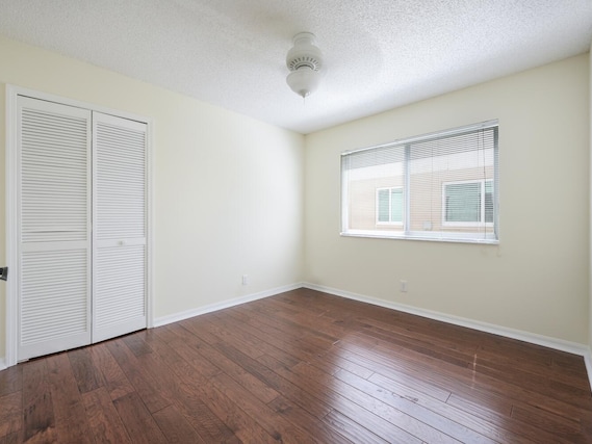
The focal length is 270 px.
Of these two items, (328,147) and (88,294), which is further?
(328,147)

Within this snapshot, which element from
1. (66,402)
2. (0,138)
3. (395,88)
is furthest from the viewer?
(395,88)

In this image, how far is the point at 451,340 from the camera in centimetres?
254

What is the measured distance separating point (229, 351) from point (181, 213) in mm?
1602

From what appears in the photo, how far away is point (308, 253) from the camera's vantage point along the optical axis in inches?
178

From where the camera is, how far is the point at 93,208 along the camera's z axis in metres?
2.47

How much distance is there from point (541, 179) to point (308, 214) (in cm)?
289

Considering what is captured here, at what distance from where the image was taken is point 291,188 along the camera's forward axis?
4367 millimetres

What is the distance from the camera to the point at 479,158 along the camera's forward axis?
2.84 m

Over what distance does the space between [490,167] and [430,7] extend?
1700mm

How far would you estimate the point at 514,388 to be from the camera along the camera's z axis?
6.03 ft

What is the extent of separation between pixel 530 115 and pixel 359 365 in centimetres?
270

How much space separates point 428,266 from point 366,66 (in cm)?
223

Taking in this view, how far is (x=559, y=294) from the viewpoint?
238 centimetres

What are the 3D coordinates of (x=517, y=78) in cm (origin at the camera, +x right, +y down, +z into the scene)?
(209, -135, 258)

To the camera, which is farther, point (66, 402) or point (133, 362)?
point (133, 362)

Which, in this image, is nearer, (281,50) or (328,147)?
(281,50)

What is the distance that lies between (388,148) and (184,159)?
2.55m

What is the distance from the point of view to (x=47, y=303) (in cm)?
224

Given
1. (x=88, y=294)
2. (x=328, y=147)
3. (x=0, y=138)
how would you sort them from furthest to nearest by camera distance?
(x=328, y=147) → (x=88, y=294) → (x=0, y=138)

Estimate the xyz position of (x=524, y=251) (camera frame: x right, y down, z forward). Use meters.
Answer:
(2.13, 0.27, 2.54)

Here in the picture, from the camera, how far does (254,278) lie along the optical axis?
3838mm

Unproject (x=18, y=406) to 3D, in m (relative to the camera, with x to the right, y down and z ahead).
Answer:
(-1.72, 1.14, 1.67)
